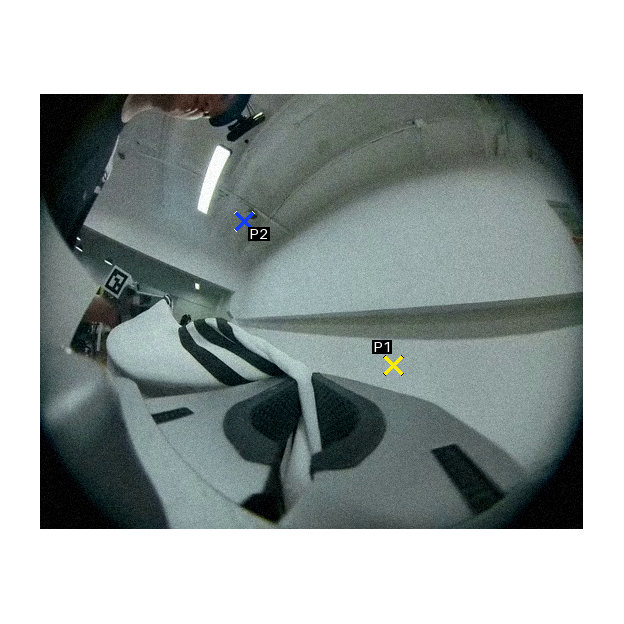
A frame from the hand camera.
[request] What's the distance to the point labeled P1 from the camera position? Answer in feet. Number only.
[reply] 2.3
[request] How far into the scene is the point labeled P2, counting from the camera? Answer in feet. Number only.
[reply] 6.9
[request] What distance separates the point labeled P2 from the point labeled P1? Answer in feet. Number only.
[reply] 10.3
